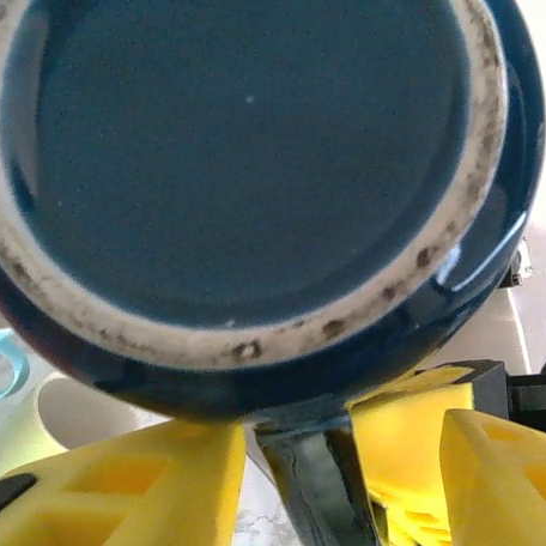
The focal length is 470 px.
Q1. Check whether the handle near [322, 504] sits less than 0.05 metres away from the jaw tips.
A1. Yes.

